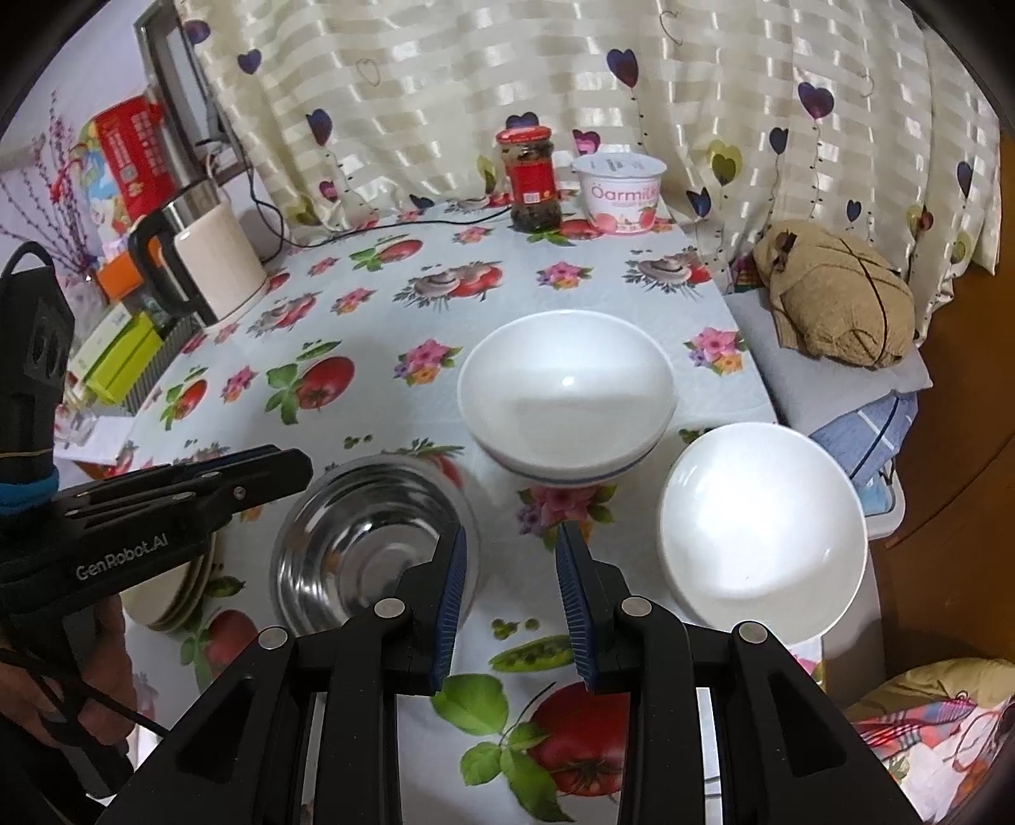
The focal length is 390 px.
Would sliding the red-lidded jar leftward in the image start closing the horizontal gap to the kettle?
yes
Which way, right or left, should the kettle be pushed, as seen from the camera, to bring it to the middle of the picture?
right
